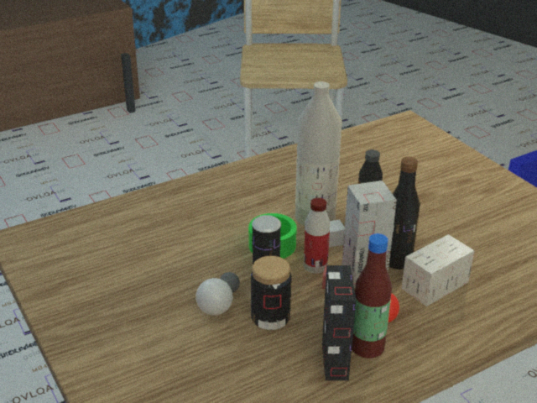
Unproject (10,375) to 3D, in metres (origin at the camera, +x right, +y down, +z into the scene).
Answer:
(-0.804, 0.543, 2.430)

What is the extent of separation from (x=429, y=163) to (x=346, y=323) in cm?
76.7

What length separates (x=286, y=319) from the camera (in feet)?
4.56

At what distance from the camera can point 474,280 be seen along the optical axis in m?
1.51

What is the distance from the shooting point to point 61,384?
128.2cm

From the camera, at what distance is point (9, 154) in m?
3.57

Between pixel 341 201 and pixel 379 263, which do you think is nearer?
pixel 379 263

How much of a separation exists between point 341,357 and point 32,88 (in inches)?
112.95

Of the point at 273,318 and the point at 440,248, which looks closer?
the point at 273,318

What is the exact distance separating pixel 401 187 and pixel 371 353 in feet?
1.05

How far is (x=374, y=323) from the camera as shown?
129.1cm

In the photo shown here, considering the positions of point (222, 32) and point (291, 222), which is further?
point (222, 32)

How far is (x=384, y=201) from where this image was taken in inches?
54.86

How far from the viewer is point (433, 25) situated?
16.272 feet

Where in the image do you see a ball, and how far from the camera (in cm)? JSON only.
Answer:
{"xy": [231, 280], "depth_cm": 145.2}

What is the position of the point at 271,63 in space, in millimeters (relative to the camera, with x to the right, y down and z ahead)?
(12, -586, 3311)

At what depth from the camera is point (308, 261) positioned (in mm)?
1519

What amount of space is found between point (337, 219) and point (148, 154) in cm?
203.3
